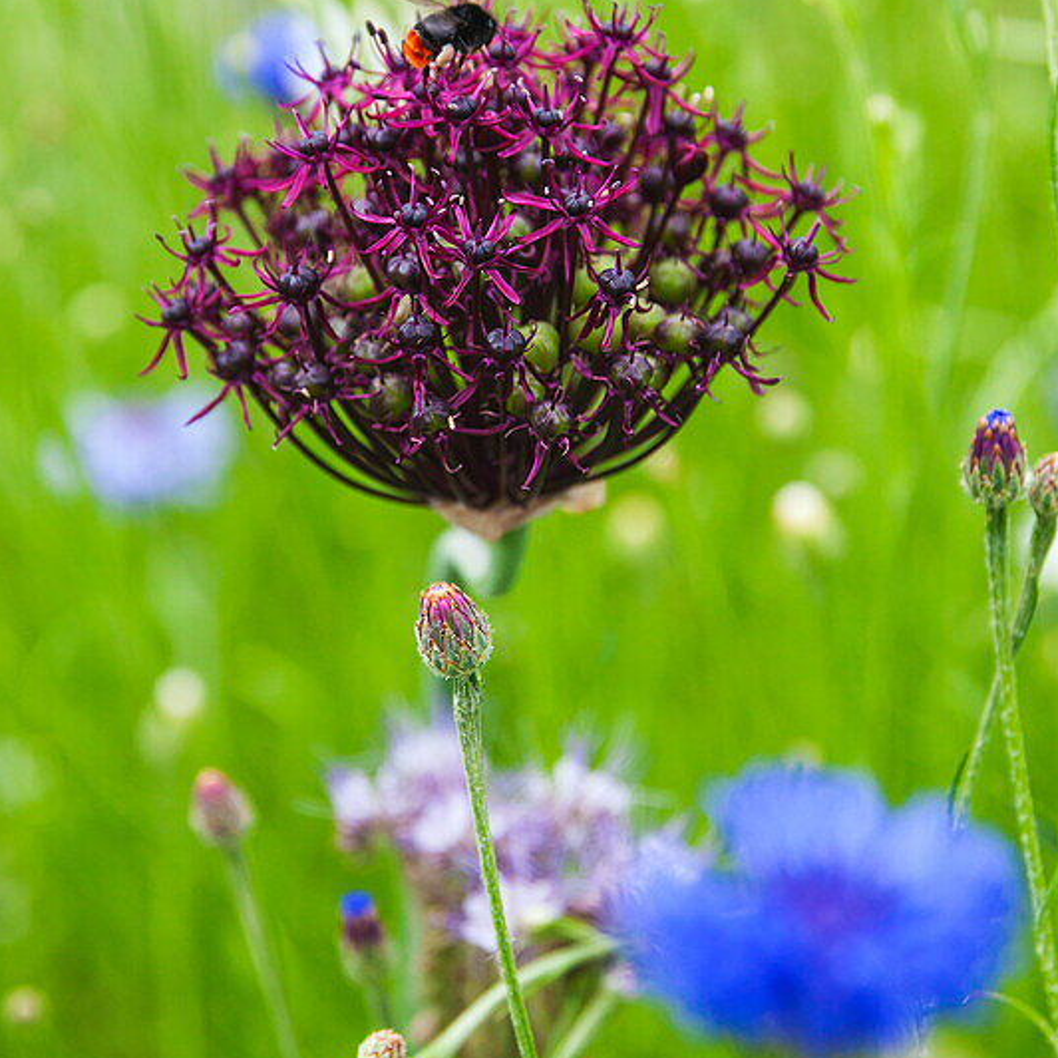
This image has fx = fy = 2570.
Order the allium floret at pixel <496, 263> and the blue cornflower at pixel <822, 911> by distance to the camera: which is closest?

The blue cornflower.

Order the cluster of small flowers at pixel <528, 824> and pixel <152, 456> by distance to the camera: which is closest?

The cluster of small flowers at pixel <528, 824>.

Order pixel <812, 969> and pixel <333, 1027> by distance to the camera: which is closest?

Pixel <812, 969>.

